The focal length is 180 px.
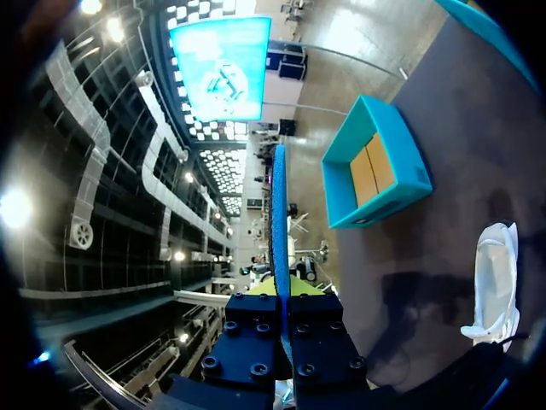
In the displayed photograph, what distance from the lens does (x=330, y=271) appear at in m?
2.732

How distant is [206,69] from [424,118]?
4.373ft

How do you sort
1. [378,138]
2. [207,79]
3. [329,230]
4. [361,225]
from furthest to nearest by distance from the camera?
[329,230] > [207,79] > [361,225] > [378,138]

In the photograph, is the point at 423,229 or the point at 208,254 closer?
the point at 423,229

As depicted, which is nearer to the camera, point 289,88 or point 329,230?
point 329,230

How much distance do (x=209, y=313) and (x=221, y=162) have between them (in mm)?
6638

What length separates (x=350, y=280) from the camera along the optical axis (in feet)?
2.347

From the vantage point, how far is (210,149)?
688.7cm

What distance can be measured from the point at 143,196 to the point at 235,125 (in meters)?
4.315

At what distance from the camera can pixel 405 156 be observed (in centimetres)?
33.6

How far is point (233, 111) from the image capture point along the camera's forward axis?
1.390 meters

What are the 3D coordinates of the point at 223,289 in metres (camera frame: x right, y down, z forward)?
(-2.786, 3.590, 7.196)

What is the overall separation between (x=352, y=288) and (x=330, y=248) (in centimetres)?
219.6

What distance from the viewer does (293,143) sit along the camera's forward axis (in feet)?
18.056

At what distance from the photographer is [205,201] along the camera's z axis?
7.249 m

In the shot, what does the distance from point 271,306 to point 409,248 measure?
1.578ft

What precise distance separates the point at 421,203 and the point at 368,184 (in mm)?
258

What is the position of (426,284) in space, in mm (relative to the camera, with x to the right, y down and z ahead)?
(356, 188, 320)

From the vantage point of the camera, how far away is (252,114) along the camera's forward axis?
145.2cm

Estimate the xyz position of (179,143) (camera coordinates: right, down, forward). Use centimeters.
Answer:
(-422.9, -265.3, 597.1)

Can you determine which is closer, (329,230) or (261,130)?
(329,230)

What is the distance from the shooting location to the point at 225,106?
1.319m

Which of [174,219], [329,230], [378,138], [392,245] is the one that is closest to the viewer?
[392,245]
